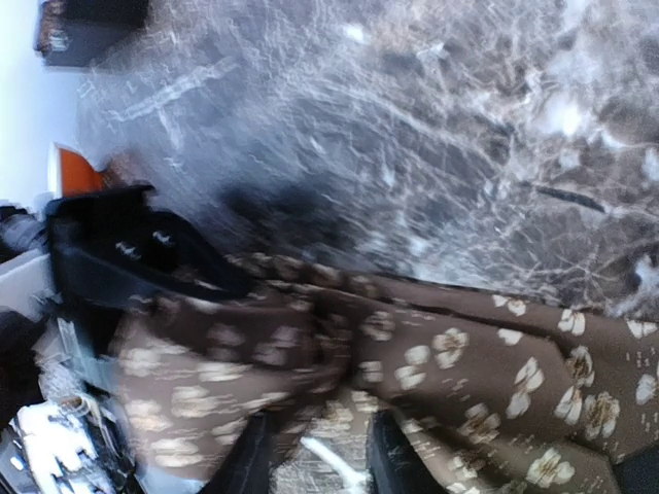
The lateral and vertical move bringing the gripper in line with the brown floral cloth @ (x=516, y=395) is 46 millimeters right and 26 millimeters up.
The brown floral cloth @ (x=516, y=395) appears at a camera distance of 70 millimeters.
